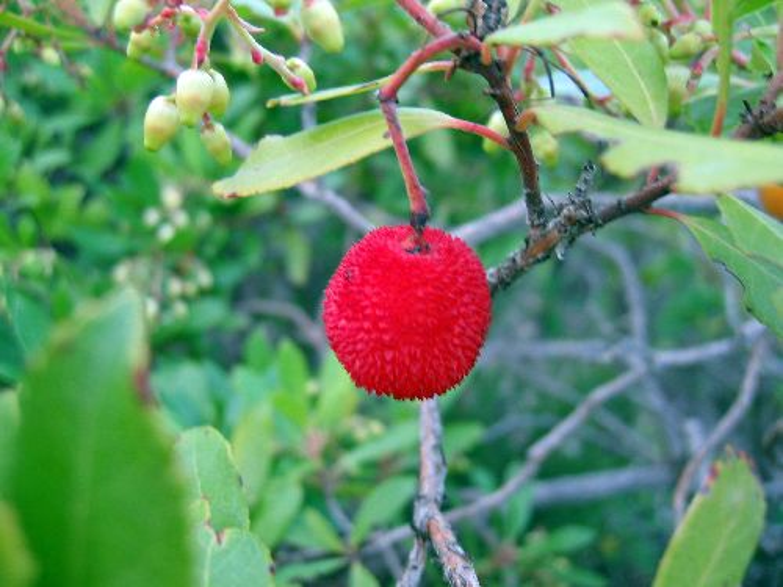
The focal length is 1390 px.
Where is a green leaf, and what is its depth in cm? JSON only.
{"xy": [323, 149], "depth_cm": 17.1}
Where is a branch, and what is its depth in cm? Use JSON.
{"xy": [570, 232], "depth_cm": 17.9}
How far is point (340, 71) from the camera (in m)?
0.367
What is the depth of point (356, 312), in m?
0.175
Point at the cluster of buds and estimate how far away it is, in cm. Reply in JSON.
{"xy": [191, 113], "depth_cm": 17.6}
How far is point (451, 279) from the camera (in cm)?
17.4
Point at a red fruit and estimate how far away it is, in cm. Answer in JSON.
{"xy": [407, 312], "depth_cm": 17.3}
